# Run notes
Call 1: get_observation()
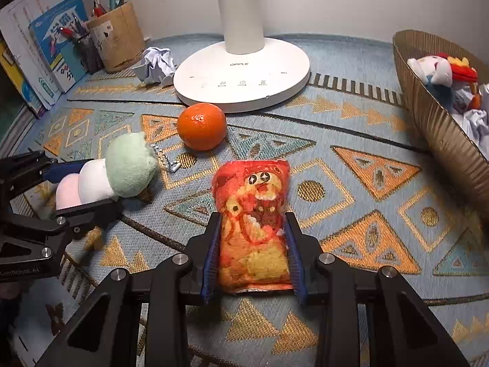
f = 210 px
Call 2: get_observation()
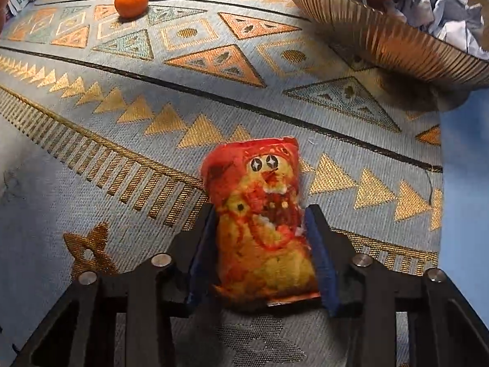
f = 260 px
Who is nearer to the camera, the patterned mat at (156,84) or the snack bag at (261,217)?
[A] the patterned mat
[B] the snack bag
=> B
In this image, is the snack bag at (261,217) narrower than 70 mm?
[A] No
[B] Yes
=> B
